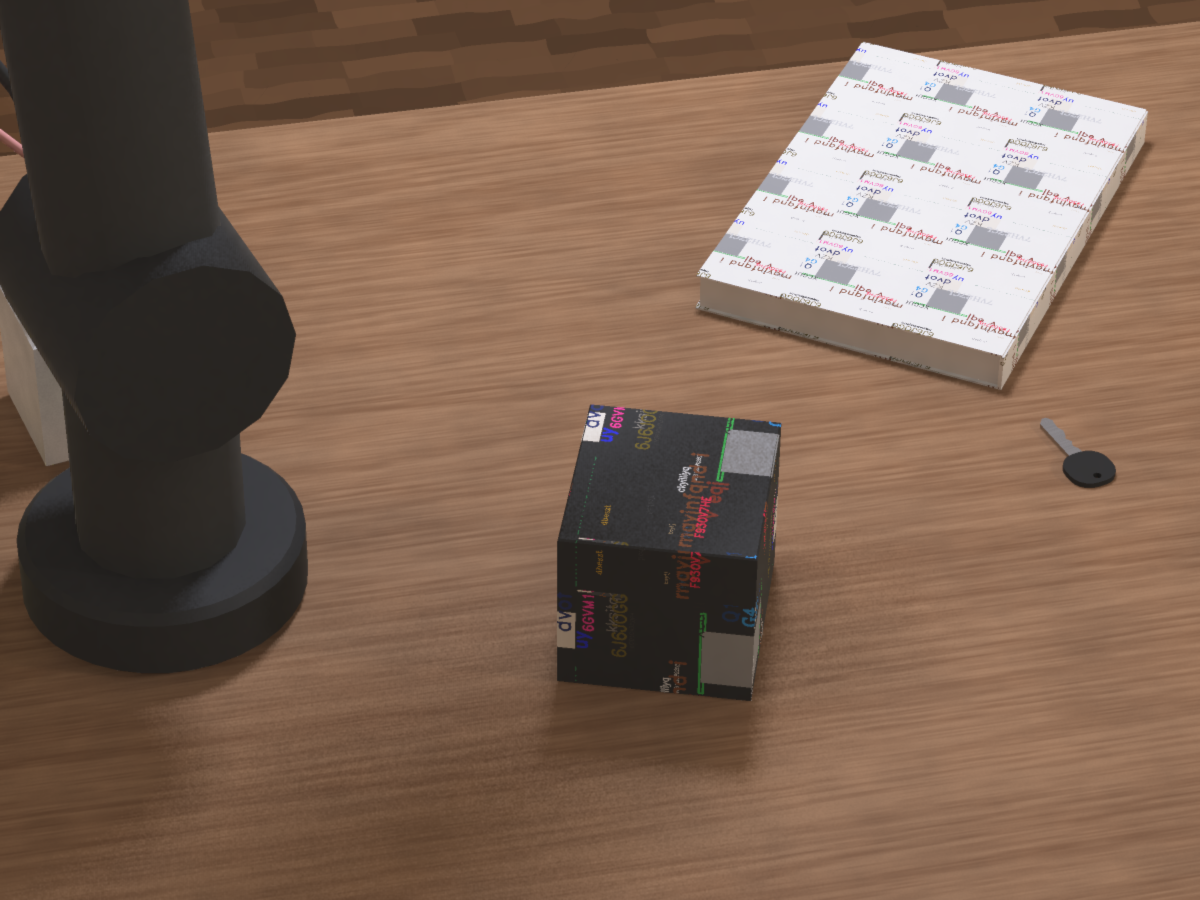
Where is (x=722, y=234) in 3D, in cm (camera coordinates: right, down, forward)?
(6.2, -11.0, 187.1)

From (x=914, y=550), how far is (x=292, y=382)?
0.317 metres

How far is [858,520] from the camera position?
5.561 ft

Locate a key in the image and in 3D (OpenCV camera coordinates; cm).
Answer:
[1080, 461], at (22.6, 0.5, 172.5)

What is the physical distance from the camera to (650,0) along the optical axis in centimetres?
364.4

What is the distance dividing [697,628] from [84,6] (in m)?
0.380

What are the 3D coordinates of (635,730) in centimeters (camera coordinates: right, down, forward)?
(1.5, 12.1, 158.4)

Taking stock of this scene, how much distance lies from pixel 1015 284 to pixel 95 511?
0.485 metres

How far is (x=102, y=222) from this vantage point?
148.3cm

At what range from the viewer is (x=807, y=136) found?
190.4cm

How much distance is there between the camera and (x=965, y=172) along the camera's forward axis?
74.01 inches

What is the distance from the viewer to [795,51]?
3574 mm

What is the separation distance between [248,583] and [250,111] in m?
1.926

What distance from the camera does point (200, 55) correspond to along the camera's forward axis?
3559 mm

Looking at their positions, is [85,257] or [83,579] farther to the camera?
[83,579]

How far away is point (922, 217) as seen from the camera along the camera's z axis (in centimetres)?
184.9

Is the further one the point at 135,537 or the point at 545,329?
the point at 545,329

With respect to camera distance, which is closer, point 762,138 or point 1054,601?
point 1054,601
